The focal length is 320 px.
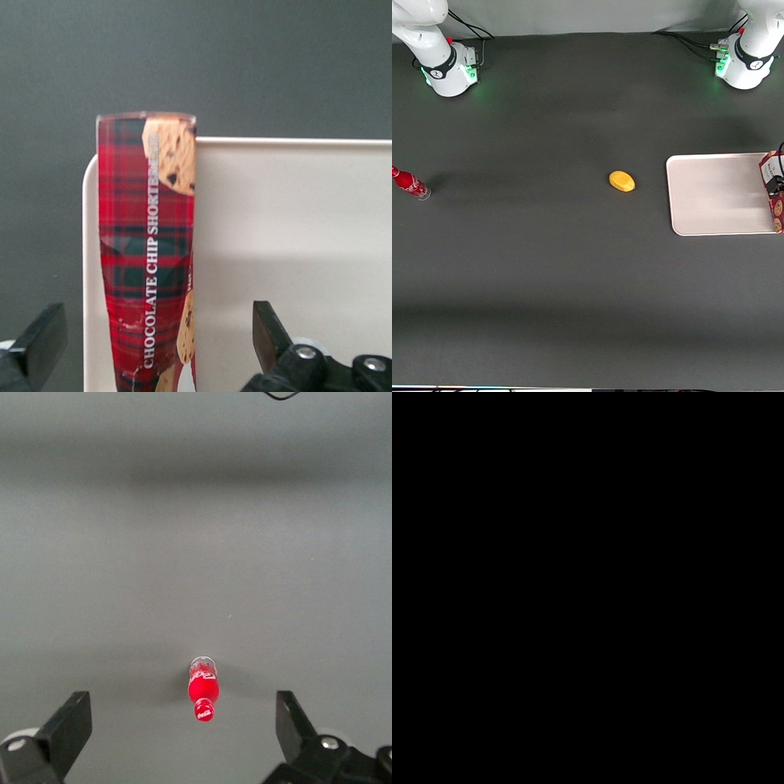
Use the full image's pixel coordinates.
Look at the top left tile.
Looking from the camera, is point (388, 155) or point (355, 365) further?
point (388, 155)

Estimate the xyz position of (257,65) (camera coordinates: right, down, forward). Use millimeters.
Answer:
(41, -87, 217)

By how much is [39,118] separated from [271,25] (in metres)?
0.167

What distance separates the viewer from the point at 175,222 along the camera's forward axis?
148mm

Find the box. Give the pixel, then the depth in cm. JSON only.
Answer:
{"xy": [148, 254], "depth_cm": 14.6}

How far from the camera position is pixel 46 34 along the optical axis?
209mm

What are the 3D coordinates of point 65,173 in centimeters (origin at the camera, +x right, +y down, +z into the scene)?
(-8.6, -1.5, 21.0)

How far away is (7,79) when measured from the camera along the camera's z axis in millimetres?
208

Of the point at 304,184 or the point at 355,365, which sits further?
the point at 304,184

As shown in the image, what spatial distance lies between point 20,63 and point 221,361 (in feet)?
0.783

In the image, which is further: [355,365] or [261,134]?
[261,134]

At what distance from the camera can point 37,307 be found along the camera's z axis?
20.9cm

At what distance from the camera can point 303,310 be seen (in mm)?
217

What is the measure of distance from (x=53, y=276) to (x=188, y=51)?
0.175 metres

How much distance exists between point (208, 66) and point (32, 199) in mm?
147

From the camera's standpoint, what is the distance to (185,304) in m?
0.160

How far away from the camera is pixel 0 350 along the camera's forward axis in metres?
0.106

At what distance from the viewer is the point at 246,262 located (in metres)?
0.215
